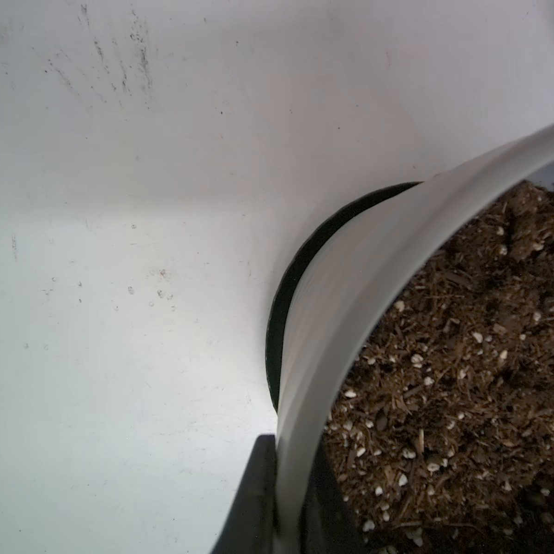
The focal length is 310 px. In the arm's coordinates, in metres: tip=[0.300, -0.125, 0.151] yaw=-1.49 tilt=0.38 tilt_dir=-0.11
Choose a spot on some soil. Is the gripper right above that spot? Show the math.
Soil: at (503, 412)
Where the gripper would land: (291, 448)
Offset right in the image ~ 0.099 m
Offset up in the image ~ -0.013 m (measured parallel to the ground, though from here the point appears above the landing spot)
Image right, in the arm's axes = (cos(yaw), sin(yaw)) = (cos(-1.49), sin(-1.49)) = (0.081, -0.997)
Image up, in the arm's axes = (-sin(yaw), cos(yaw)) = (0.997, 0.081)
Move = offset right * image right + offset up * image up = 0.099 * (0.081, -0.997) + (-0.013) * (0.997, 0.081) = (-0.005, -0.100) m
New position = tip + move = (0.300, -0.125) + (-0.005, -0.100) = (0.295, -0.225) m
Length of the move = sqrt((-0.005)**2 + (-0.100)**2) = 0.100 m
Lined up (within 0.02 m)? 0.100 >= 0.02, so no
